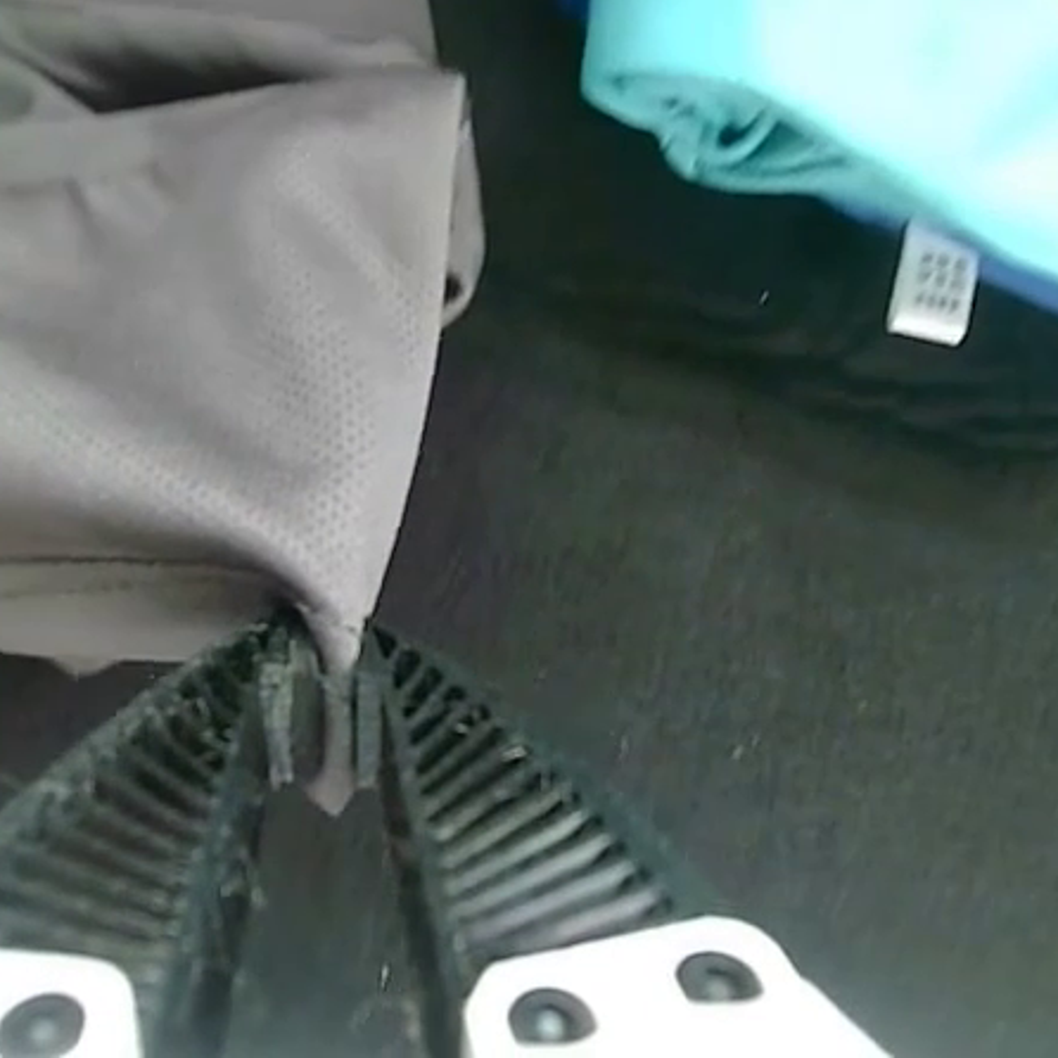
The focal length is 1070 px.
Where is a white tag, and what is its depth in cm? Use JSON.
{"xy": [933, 281], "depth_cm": 18.8}
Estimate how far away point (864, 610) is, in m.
0.218
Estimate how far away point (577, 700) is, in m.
0.213
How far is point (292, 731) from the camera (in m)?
0.124
